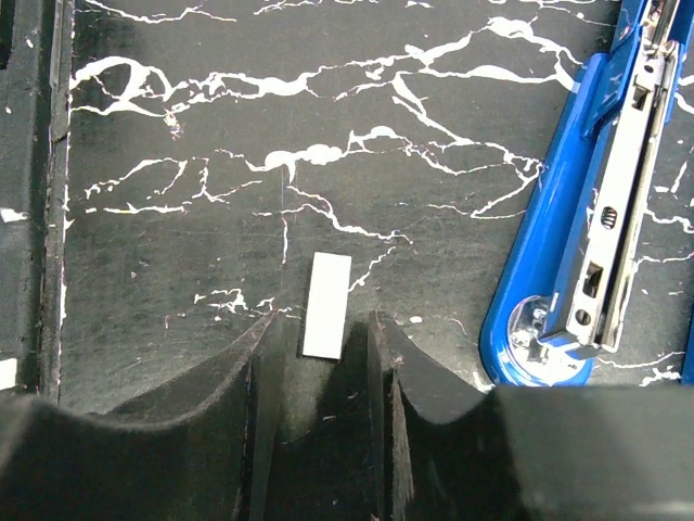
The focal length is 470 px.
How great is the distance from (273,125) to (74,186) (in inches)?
2.90

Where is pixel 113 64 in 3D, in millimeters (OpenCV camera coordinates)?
(-90, -75, 181)

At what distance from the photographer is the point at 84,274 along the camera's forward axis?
6.01 inches

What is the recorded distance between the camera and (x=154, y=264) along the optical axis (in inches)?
6.16

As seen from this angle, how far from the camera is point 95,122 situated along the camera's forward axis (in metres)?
0.17

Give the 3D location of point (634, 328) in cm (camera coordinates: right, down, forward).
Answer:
(10.5, 2.5, 16.9)

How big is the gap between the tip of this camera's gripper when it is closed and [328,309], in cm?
0.4

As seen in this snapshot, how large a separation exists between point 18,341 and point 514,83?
210 millimetres

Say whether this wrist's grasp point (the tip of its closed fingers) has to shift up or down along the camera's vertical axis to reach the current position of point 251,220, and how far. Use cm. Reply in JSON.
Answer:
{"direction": "up", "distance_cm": 3.3}

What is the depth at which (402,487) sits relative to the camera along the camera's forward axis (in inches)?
2.88

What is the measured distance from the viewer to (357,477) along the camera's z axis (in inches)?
5.56

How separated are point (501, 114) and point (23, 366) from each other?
19.6 cm

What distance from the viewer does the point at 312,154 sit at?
17.7 centimetres

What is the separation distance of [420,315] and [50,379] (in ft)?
0.39

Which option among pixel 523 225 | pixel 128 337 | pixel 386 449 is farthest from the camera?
pixel 523 225

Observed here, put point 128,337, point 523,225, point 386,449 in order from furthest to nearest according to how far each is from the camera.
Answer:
point 523,225
point 128,337
point 386,449

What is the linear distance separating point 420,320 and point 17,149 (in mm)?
156

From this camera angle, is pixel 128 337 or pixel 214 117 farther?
pixel 214 117

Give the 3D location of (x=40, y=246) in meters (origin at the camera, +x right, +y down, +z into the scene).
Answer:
(-0.103, -0.005, 0.157)

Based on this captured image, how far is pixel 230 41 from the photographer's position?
7.52 inches

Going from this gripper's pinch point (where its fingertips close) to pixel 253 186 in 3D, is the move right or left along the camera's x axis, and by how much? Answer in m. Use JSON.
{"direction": "left", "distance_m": 0.027}

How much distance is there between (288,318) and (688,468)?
0.13m

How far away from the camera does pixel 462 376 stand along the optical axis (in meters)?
0.16

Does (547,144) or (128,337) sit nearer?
(128,337)

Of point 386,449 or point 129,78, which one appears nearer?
point 386,449

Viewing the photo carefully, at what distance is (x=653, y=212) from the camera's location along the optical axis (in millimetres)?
187

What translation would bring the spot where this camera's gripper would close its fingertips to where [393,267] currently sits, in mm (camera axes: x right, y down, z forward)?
(23, -17, 17)
